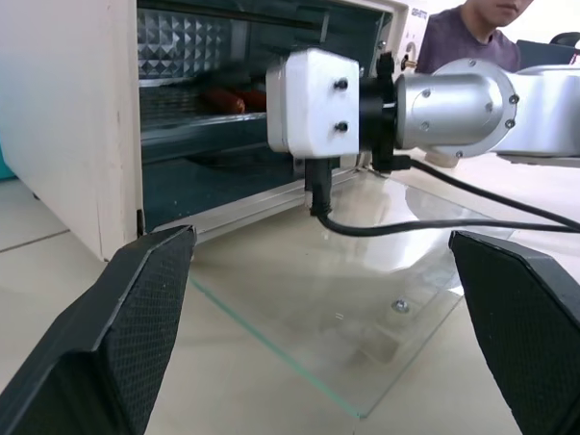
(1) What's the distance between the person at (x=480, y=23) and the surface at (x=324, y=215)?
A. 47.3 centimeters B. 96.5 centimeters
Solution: B.
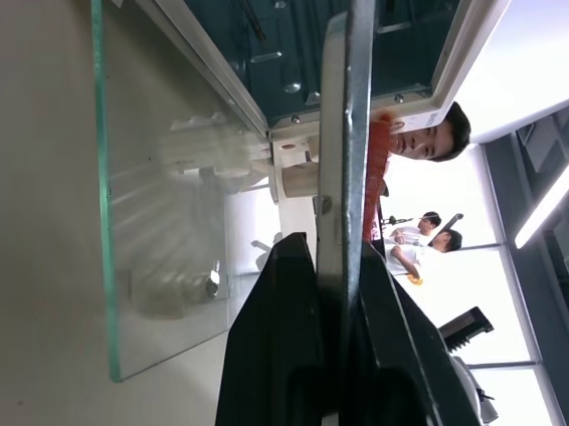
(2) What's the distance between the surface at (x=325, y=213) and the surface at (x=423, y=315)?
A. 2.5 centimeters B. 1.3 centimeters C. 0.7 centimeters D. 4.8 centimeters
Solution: A.
